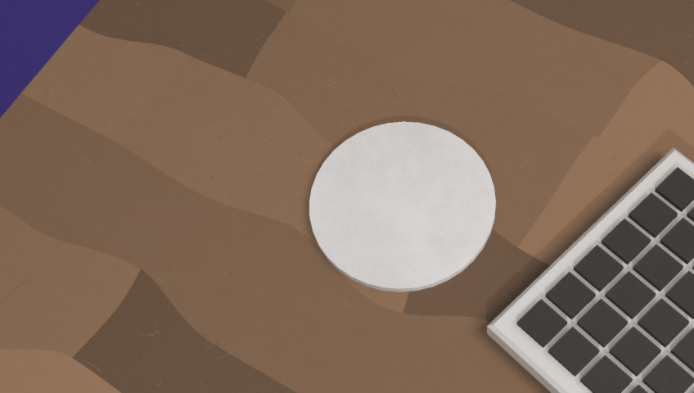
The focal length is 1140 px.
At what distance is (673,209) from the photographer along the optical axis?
0.537 m

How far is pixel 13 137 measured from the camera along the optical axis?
611 mm

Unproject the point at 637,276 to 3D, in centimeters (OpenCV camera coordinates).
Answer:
(13.4, 3.7, 52.3)

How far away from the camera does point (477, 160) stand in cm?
57.0

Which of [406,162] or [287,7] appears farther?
[287,7]

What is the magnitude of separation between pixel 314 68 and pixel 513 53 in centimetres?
10.6

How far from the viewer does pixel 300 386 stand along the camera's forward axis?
530 millimetres

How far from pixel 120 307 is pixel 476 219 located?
0.180 m

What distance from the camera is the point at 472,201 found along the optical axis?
1.838 feet

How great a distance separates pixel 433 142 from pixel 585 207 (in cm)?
8.3

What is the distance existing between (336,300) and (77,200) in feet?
0.488

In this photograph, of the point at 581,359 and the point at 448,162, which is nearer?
the point at 581,359

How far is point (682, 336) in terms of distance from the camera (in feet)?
1.666

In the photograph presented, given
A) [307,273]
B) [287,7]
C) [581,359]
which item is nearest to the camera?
[581,359]

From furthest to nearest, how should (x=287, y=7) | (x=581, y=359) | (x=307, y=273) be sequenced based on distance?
1. (x=287, y=7)
2. (x=307, y=273)
3. (x=581, y=359)

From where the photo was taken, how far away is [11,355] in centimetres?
55.3

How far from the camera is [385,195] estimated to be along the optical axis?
0.567 m

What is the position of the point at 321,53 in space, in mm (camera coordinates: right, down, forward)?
(-14, -77, 615)

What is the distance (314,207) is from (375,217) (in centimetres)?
3.1

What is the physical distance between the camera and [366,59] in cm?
61.0

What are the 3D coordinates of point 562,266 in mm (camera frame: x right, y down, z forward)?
(100, 33, 529)

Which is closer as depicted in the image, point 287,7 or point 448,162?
point 448,162

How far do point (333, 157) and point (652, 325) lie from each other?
17.8 centimetres
